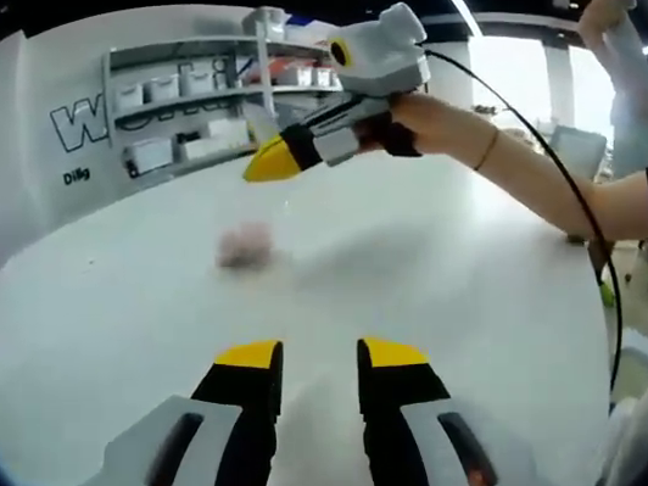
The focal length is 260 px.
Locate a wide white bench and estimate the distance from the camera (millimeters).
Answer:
(436, 264), 253 millimeters

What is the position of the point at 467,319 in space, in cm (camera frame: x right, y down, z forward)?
(11.5, 6.3, 17.9)

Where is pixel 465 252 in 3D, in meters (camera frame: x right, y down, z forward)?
(0.161, 0.013, 0.263)

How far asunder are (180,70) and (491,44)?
5.205 meters

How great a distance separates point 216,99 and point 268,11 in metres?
1.235

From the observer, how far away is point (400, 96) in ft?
0.616

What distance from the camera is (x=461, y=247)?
0.275 meters

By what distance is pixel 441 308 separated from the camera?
197 mm

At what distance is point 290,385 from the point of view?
15.1cm

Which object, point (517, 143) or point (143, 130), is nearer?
point (517, 143)

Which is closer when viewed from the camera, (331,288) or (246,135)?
(331,288)

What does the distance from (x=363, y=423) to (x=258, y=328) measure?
11.5 cm

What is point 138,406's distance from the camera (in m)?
0.122

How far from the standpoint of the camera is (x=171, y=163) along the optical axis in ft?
7.019

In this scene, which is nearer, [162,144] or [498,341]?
[498,341]

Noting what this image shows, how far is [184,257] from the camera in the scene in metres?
0.319

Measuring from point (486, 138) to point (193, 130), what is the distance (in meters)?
3.079

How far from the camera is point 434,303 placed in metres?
0.203
